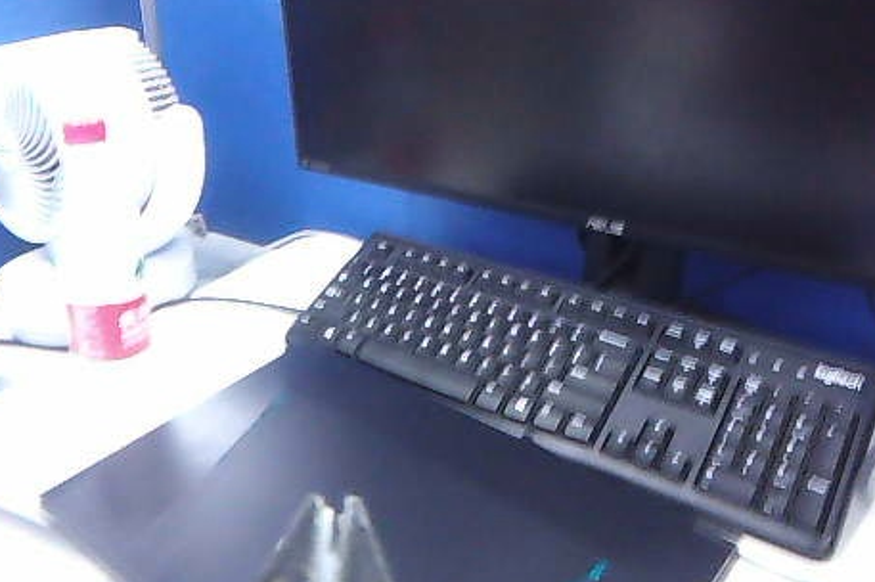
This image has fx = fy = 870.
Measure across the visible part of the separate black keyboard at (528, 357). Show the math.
Real size: about 43.5 cm
Endpoints: (324, 289), (856, 467)
Size in pixels = sqrt((856 - 324)^2 + (467 - 289)^2) = 561 px
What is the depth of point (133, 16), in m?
1.082
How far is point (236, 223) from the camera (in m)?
1.119
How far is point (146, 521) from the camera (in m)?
0.525
